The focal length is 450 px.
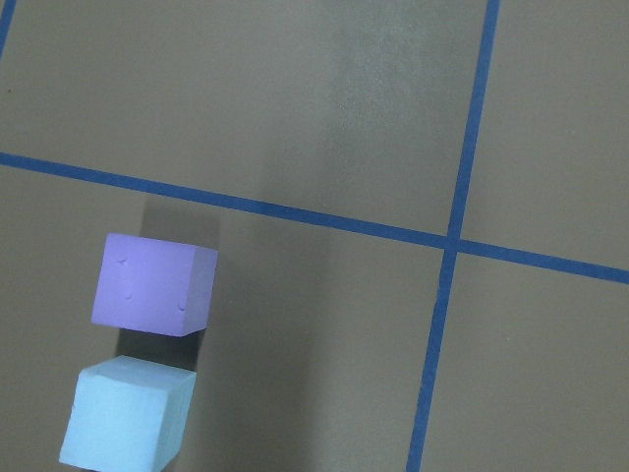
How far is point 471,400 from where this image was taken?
346 mm

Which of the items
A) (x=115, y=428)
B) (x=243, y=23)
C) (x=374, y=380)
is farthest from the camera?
(x=243, y=23)

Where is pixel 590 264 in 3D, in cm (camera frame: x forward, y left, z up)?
(35.2, -21.4, -2.3)

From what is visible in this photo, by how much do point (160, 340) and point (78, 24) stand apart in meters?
0.28

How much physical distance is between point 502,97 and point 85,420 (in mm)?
382

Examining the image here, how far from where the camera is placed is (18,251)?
367 millimetres

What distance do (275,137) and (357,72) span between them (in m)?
0.09

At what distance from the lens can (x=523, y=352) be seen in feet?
1.14

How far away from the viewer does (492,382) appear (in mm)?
347

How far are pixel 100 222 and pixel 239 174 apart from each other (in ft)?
0.39

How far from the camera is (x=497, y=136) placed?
363mm

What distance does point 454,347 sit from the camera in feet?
1.15

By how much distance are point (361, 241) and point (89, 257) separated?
218 millimetres

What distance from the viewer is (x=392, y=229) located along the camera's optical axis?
0.36m

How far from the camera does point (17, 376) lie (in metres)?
0.36

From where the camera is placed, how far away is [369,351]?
352 mm

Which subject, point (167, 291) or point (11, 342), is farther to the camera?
point (11, 342)

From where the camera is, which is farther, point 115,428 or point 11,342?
point 11,342

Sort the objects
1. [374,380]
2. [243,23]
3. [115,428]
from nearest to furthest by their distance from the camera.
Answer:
[115,428], [374,380], [243,23]

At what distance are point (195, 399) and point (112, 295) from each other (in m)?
0.11

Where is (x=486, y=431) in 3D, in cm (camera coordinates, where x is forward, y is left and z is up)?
(34.4, -13.0, -15.0)

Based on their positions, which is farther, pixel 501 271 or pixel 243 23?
pixel 243 23

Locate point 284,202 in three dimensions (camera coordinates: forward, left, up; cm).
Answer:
(36.4, 2.4, 2.6)
